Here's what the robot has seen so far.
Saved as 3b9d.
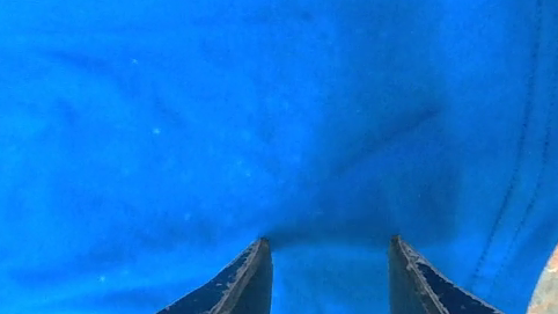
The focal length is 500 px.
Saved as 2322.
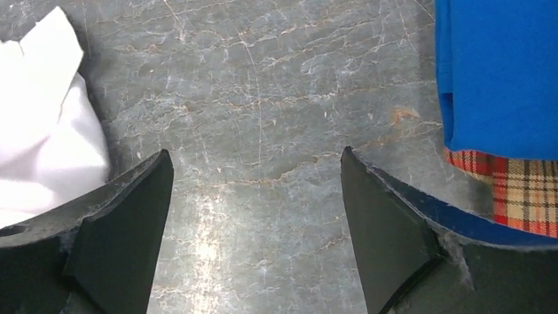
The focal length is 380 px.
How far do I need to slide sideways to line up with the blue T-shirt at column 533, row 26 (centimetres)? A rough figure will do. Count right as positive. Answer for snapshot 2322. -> +14
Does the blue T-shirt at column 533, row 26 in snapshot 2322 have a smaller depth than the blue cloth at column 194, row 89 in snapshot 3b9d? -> nope
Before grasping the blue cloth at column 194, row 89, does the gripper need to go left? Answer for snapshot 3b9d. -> yep
